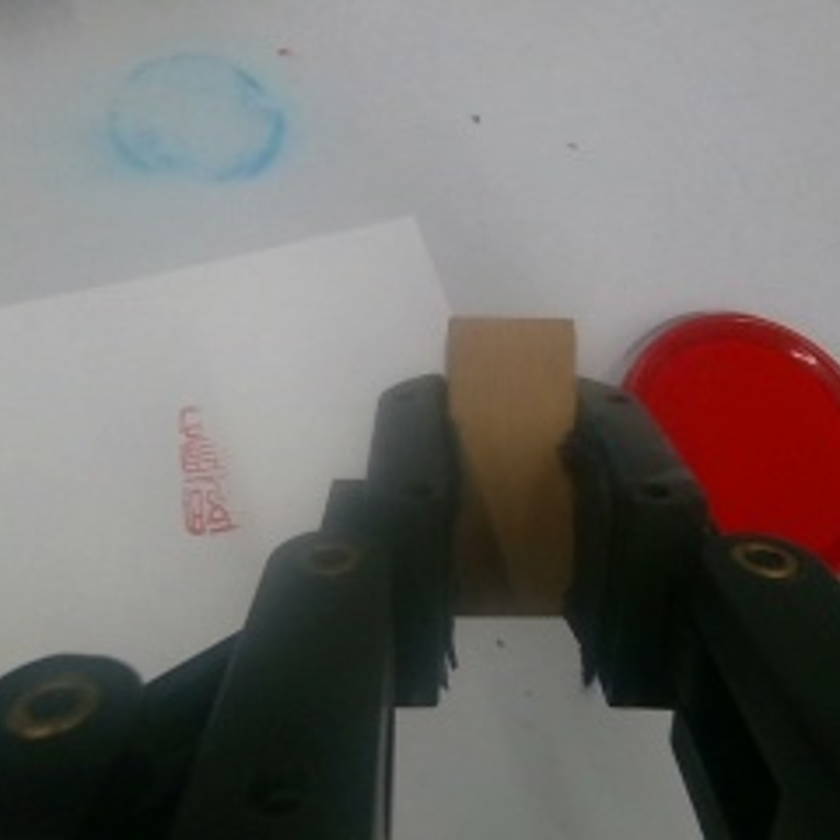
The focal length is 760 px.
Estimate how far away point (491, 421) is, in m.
0.099
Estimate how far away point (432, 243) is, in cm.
21.6
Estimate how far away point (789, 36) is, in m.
0.269
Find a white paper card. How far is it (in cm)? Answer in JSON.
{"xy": [47, 404], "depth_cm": 18.3}
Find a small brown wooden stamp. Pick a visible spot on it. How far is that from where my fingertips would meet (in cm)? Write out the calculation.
Where the fingertips would meet: pixel (499, 478), depth ~ 11.2 cm
Small brown wooden stamp: pixel (509, 460), depth ~ 9.9 cm
Forward = object depth - fingertip depth = 9.9 - 11.2 = -1.3 cm
Right of the fingertips ~ 0.0 cm
Down from the fingertips ~ -0.3 cm
Straight-line distance = sqrt(forward**2 + right**2 + down**2) = sqrt((-1.3)**2 + 0.0**2 + (-0.3)**2) = 1.3 cm
